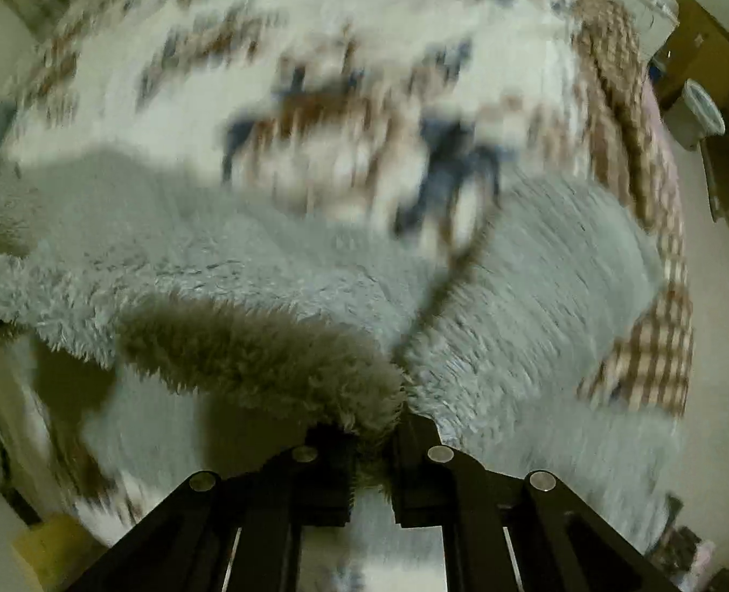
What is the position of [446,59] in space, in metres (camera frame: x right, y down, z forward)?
(0.050, -0.147, 0.163)

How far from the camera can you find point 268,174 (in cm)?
15.5

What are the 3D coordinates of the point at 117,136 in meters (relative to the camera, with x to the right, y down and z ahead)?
(-0.178, -0.115, 0.169)

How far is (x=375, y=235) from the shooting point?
146 mm

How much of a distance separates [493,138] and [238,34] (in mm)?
197

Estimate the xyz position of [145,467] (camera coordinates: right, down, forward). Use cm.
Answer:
(-12.1, 9.3, 13.6)

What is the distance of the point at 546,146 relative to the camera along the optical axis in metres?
0.151

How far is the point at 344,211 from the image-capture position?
15.0cm

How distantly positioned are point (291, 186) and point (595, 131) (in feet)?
0.609

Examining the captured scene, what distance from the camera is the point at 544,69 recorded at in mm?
160

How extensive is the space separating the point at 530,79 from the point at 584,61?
0.235 feet

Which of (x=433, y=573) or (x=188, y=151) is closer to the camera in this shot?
(x=433, y=573)

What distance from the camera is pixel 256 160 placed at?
0.157 meters

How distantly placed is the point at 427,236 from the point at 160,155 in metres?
0.165

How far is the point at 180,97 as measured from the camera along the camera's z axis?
0.557 ft

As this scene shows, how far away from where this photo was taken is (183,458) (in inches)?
5.30

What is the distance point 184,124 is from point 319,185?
107mm

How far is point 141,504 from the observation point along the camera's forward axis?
0.439 ft

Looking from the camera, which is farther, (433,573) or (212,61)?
(212,61)

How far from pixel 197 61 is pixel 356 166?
0.162 m
